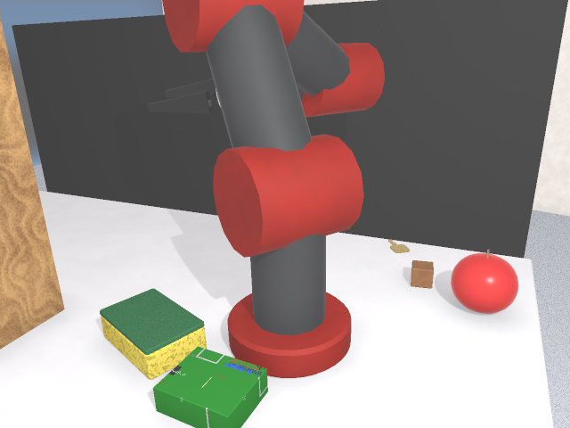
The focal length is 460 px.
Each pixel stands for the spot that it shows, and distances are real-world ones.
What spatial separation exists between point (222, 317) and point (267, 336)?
11.6 cm

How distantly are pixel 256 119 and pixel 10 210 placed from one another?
12.44 inches

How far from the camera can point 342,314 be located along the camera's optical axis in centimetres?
52.8

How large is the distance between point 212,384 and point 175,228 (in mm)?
491

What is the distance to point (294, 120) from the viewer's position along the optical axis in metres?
0.452

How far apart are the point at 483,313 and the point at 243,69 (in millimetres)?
410

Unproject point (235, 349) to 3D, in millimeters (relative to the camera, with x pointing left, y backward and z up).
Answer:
(54, -502, -149)

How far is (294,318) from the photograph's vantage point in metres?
0.485

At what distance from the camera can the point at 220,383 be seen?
43.2 cm

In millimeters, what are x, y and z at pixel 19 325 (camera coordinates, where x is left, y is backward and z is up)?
(326, -556, -137)

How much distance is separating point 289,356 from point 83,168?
3.684 feet

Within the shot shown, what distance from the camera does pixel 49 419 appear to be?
43.3 centimetres

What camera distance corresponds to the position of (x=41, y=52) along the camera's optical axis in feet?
4.206

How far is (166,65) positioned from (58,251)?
22.02 inches

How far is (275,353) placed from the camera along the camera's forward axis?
0.468 m

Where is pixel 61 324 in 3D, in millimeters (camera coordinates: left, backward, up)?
(286, -583, -141)

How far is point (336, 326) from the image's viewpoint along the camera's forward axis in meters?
0.505

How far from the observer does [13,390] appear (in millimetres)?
471

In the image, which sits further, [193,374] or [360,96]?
[360,96]
